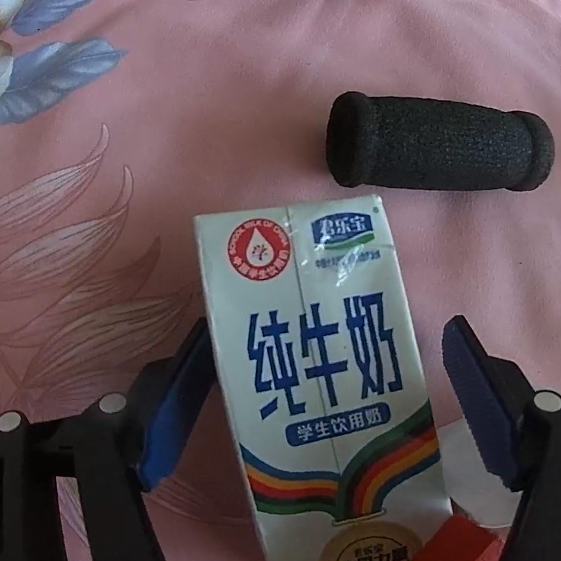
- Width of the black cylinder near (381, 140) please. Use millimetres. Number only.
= 30
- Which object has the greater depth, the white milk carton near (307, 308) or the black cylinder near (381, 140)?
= black cylinder
